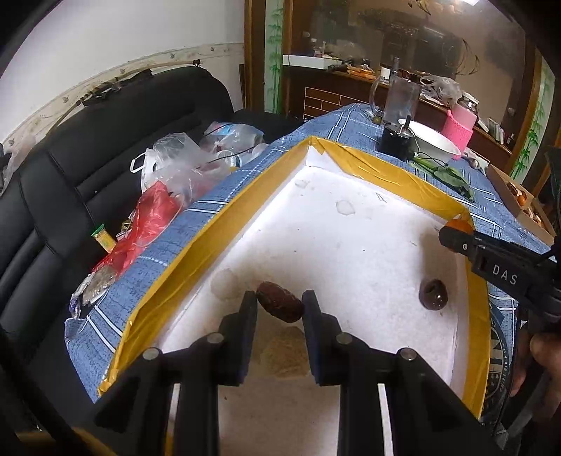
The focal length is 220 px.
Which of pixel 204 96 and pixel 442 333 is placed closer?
pixel 442 333

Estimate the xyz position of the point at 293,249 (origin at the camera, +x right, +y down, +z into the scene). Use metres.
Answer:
(0.012, 0.007, 0.182)

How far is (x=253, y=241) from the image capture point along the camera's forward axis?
0.599 ft

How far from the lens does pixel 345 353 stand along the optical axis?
66 millimetres

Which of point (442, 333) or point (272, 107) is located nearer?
point (442, 333)

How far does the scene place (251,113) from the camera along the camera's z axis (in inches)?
39.91

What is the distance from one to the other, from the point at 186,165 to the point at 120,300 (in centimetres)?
49.5

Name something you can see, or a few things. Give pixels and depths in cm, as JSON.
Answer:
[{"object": "dark round fruit", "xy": [434, 294], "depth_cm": 14.3}, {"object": "brown date", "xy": [279, 305], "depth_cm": 10.7}, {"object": "white tray", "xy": [224, 225], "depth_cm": 15.1}]

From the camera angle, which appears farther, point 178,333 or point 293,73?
point 293,73

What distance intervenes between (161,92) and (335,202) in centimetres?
87.5

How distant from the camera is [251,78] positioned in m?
0.989

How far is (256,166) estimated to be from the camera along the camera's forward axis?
0.869 feet

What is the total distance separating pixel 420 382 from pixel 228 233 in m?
0.149

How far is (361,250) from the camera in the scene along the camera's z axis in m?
0.187

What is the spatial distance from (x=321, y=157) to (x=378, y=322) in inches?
7.90

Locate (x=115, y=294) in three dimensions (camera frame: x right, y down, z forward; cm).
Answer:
(-14.3, 4.6, 14.5)

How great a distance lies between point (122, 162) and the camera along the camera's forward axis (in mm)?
579

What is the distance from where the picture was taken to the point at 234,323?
84mm
